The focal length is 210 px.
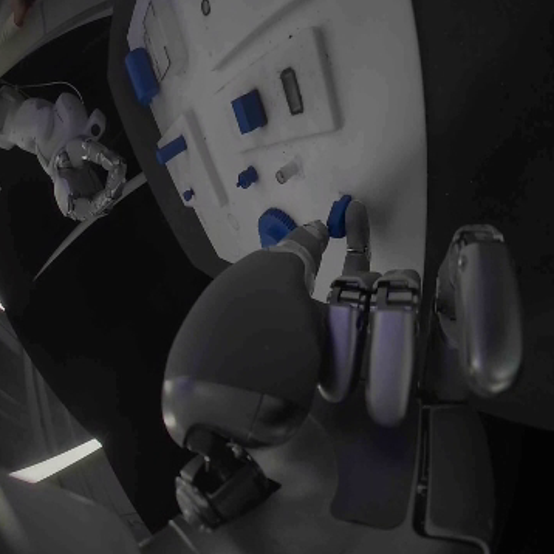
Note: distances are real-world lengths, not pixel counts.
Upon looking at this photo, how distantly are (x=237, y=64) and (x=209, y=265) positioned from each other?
41.1cm

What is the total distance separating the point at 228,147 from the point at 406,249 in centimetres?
17.8

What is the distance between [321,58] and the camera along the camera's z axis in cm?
8.4

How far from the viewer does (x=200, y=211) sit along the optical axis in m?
0.343

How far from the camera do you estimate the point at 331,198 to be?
0.144 metres

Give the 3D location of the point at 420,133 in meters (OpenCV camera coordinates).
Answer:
(0.069, -0.056, 0.077)

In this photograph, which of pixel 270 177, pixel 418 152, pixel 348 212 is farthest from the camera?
pixel 270 177

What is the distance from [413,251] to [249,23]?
0.160 metres

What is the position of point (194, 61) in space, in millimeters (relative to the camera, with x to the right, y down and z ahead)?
(-87, -161, 153)

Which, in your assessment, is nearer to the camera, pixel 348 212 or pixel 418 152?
pixel 418 152

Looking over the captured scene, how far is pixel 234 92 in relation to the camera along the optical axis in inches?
5.32

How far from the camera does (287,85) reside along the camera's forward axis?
0.104m

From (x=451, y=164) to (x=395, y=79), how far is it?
0.151 feet

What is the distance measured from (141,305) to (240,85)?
4.430 feet

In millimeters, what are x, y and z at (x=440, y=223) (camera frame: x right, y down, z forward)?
(97, -24, 98)

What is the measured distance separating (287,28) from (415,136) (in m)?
0.090

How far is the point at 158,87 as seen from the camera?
0.705 ft

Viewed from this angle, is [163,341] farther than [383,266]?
Yes

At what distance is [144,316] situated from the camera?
117.5cm

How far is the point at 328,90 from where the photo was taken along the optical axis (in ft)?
0.304

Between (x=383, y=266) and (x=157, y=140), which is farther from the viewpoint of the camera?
(x=157, y=140)

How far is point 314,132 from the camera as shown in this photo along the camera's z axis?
113mm

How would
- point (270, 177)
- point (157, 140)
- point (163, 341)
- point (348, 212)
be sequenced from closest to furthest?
point (348, 212), point (270, 177), point (157, 140), point (163, 341)
